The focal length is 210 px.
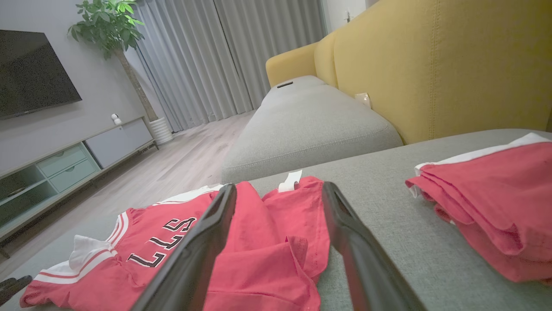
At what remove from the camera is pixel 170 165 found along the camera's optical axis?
2.119 metres

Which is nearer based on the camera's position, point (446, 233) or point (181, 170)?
point (446, 233)

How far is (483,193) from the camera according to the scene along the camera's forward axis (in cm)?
16.4

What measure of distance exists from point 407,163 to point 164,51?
13.797 feet

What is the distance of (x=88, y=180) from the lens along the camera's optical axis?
1964mm

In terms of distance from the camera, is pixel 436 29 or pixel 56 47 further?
pixel 56 47

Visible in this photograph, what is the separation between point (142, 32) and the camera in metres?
3.312

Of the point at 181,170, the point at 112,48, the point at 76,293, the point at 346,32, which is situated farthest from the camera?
the point at 112,48

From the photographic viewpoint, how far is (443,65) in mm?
437

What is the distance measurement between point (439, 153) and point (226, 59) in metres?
3.740

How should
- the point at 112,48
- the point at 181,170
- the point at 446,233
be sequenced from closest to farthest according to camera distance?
the point at 446,233 < the point at 181,170 < the point at 112,48

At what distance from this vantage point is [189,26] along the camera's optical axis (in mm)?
3242

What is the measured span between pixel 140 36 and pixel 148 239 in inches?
136.86

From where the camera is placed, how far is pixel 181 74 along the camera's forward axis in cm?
357.0

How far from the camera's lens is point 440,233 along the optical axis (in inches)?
7.77

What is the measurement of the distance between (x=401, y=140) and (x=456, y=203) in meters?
0.497

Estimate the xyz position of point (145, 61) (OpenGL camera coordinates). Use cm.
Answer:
(-220.0, 187.0, -351.7)

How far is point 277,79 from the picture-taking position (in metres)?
2.745

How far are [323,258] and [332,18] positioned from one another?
3.114 meters

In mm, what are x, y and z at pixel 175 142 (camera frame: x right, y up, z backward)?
(-1475, 448, -3105)

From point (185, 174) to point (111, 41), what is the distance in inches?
95.10

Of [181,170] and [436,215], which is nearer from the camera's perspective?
[436,215]

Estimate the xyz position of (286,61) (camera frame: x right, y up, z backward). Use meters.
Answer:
(0.131, 1.373, -2.611)
